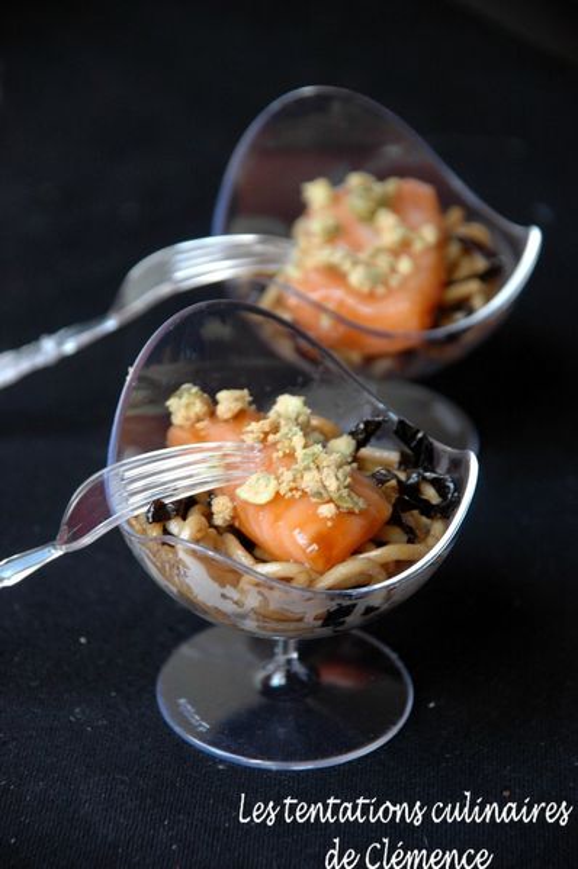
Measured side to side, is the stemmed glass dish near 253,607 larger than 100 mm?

no

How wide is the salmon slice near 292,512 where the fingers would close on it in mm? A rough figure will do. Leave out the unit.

21

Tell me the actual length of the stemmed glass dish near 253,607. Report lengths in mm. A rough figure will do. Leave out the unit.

89

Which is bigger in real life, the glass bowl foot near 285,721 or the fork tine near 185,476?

glass bowl foot

